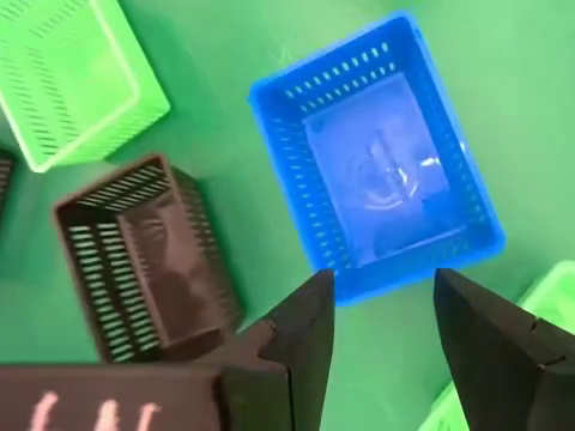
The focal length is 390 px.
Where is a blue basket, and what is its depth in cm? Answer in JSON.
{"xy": [394, 214], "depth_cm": 28.8}
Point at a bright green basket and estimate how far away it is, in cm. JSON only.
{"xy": [77, 89], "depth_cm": 34.6}
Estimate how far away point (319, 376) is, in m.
0.08
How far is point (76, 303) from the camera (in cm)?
36.2
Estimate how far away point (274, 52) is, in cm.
31.4
